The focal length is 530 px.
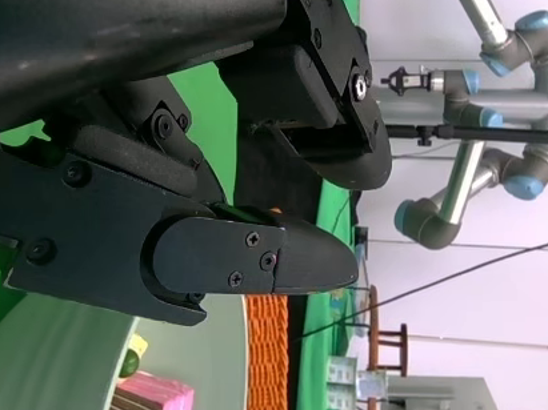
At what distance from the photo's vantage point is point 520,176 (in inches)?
68.93

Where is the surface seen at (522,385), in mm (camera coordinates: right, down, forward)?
(1070, 779, 2246)

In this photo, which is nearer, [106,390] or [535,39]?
[106,390]

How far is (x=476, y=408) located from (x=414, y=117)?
976 millimetres

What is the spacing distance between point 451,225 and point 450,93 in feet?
1.35

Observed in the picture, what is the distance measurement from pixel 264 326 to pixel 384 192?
70.00 inches

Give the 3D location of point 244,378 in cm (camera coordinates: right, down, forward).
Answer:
(-1.9, 11.7, 36.2)

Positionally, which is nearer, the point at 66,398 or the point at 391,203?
the point at 66,398

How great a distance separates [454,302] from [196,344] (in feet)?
6.83

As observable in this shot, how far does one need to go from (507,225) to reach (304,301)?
148.9 centimetres

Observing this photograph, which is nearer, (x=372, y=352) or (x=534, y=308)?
(x=372, y=352)

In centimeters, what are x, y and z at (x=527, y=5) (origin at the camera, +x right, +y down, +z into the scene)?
(98.9, -77.7, 193.2)

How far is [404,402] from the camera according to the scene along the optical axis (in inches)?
65.70

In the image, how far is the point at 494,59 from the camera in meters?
1.70

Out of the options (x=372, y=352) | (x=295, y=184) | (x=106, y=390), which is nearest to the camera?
(x=106, y=390)

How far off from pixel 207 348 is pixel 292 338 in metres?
0.71

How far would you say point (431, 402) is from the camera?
1.64m

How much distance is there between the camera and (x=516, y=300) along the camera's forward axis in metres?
2.19

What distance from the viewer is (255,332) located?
1.731ft

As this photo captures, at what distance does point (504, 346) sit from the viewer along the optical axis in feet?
7.27

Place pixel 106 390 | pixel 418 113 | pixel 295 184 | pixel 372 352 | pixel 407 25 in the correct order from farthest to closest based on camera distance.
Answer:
pixel 407 25 → pixel 418 113 → pixel 372 352 → pixel 295 184 → pixel 106 390

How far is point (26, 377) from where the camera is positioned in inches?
7.67

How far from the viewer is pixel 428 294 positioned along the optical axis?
7.406 ft
